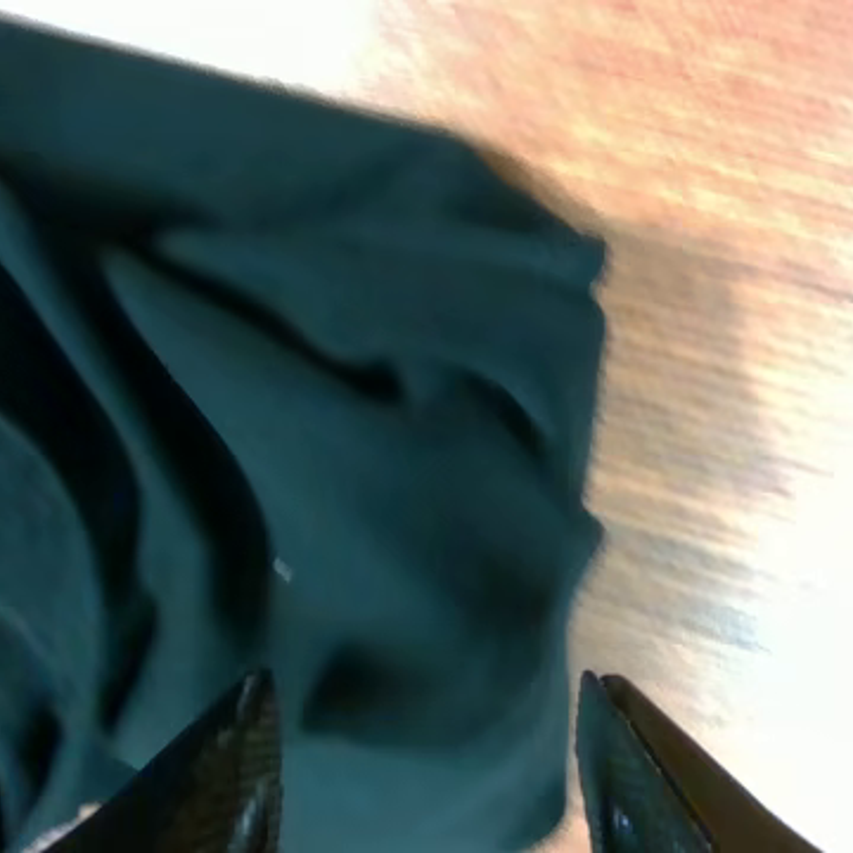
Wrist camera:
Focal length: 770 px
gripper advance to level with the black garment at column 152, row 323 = 6.0 centimeters.
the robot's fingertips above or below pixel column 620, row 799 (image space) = Above.
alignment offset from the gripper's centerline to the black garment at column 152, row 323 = 5.3 centimeters to the left and 3.1 centimeters up.
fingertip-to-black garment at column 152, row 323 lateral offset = 5.3 centimeters to the left.
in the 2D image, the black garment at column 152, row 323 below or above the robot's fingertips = Above.
